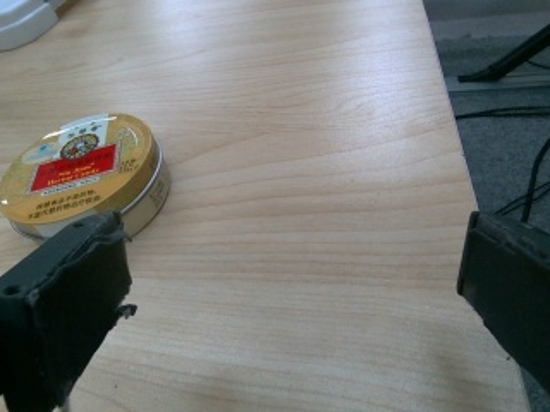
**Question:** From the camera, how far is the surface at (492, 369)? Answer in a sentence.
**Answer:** The estimated depth of the surface at (492, 369) from the camera is 10.4 cm.

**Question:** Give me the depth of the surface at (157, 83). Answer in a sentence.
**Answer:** In camera coordinates, the surface at (157, 83) has a depth of 24.0 cm.

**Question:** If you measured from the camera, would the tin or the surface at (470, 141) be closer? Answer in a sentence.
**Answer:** Between the tin and the surface at (470, 141), the one closer to the camera is the tin.

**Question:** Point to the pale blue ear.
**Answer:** I can't find the pale blue ear in this picture.

